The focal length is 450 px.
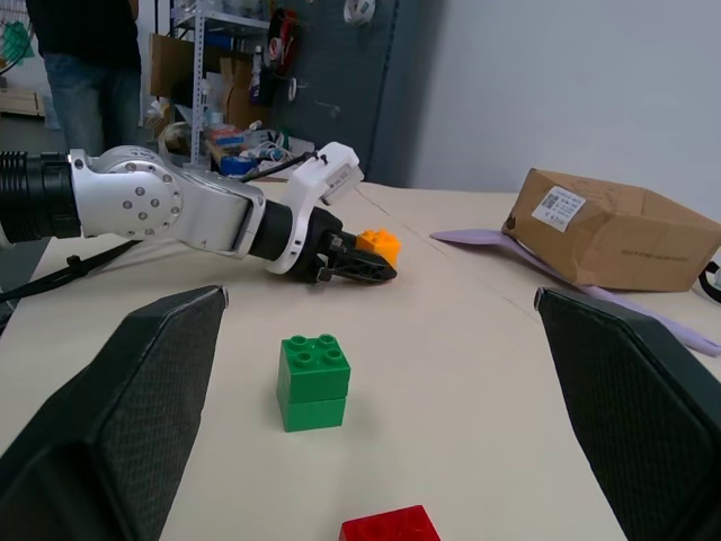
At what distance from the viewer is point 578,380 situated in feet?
0.277

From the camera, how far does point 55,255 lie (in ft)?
1.187

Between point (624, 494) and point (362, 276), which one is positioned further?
point (362, 276)

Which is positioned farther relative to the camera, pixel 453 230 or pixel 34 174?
pixel 453 230

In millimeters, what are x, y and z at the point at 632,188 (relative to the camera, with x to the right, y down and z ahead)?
(380, -110, 612)

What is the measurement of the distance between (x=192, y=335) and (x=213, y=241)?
0.816ft

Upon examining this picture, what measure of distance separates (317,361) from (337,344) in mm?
21

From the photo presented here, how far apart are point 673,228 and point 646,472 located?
52.1 centimetres

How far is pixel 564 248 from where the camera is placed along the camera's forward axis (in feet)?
1.502

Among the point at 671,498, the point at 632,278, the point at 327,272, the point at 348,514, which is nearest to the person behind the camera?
the point at 671,498

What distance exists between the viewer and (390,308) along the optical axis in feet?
1.218

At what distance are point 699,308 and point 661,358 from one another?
56.0 cm

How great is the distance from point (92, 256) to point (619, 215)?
0.476m

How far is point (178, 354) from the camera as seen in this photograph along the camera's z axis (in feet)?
0.248

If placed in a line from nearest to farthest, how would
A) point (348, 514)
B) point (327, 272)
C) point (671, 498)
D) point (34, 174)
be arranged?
point (671, 498) < point (348, 514) < point (34, 174) < point (327, 272)

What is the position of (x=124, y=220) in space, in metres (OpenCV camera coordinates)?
(-0.145, -0.031, 0.279)

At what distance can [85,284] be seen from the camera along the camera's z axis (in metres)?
0.335

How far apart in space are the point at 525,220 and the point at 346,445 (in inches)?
14.73

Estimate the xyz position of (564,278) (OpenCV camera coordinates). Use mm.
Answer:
(222, 10, 474)

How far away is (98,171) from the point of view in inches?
10.57

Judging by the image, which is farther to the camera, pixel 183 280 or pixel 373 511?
pixel 183 280

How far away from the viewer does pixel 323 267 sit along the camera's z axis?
360mm

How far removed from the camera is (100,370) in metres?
0.062
